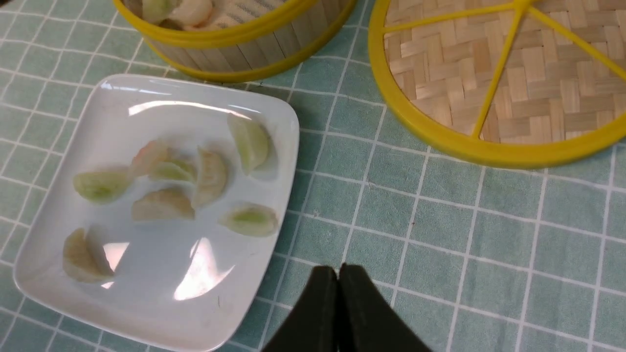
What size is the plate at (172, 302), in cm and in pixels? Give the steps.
Physical size ≈ 24.0 cm
Edge pixels: (115, 333), (208, 85)
Size in the image = sqrt((208 - 115)^2 + (333 - 85)^2) = 265 px
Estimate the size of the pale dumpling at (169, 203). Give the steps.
Physical size ≈ 5.3 cm
Edge pixels: (132, 205), (190, 203)
Size in the image = sqrt((190 - 132)^2 + (205 - 203)^2) = 58 px
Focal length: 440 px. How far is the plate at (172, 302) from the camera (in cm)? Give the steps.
Depth = focal length * physical size / size in the image = 440 * 24.0 / 265 = 39.8 cm
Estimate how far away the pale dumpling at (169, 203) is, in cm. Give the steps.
Depth = focal length * physical size / size in the image = 440 * 5.3 / 58 = 40.2 cm
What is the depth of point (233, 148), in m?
0.417
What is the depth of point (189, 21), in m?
0.451
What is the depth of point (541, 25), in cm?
36.4
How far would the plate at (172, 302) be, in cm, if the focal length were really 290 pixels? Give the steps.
Depth = focal length * physical size / size in the image = 290 * 24.0 / 265 = 26.3 cm
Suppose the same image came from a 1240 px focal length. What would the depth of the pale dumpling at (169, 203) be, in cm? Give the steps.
Depth = focal length * physical size / size in the image = 1240 * 5.3 / 58 = 113.3 cm
